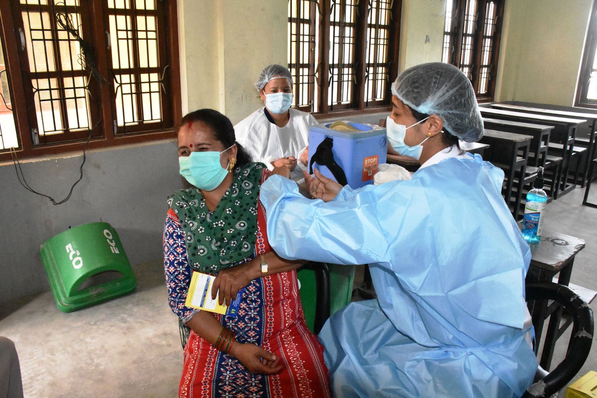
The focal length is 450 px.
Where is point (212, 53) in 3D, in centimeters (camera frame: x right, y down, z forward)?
(-69, -117, 359)

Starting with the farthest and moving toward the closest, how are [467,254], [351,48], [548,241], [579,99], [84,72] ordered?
[579,99], [351,48], [84,72], [548,241], [467,254]

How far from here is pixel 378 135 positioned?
4.69 feet

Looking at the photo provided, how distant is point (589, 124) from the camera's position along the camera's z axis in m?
6.01

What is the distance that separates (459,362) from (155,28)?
3124mm

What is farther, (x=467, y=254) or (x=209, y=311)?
(x=209, y=311)

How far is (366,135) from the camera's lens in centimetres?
139

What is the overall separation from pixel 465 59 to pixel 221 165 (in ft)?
20.3

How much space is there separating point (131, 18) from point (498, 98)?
634 centimetres

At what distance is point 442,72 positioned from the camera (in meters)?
1.41

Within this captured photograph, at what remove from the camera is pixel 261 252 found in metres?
1.64

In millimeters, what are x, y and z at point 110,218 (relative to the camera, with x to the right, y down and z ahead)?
(-1379, 140, 3268)

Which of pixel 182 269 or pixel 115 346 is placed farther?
pixel 115 346

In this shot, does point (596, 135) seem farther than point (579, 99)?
No

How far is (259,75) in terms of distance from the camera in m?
3.85

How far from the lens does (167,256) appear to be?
156 centimetres

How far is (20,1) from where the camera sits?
9.10 feet

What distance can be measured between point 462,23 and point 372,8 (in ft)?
6.47

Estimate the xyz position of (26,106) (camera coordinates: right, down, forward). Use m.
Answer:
(-1.76, -0.60, 2.89)

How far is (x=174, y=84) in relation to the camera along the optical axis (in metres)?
3.51

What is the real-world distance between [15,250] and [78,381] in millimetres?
1163

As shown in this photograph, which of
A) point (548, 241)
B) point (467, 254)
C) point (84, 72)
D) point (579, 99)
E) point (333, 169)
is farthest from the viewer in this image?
point (579, 99)

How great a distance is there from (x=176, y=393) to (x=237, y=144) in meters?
1.28
